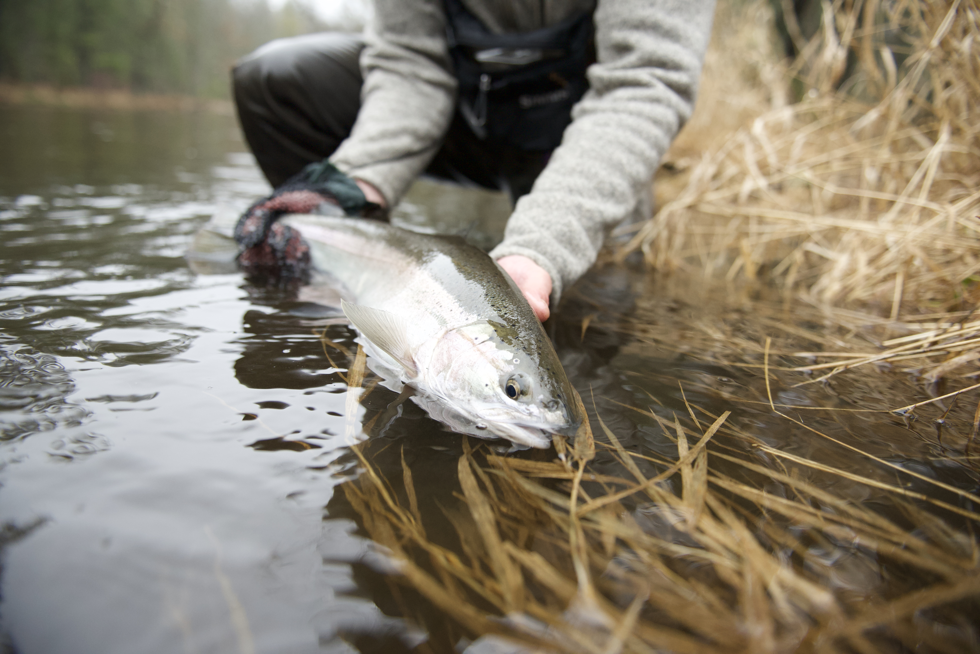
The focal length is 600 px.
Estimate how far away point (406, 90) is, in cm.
74.8
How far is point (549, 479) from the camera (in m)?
0.346
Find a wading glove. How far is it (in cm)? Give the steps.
Pixel: (283, 241)
Opposite edges: (242, 266), (350, 178)
Size in pixels = √((350 - 242)² + (266 - 178)²) = 139 px
Real size ≈ 15.0 cm
Distance from the camera = focal length · real size / size in pixels = 600 · 15.0 / 139 = 64.7 cm
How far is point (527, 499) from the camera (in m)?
0.331
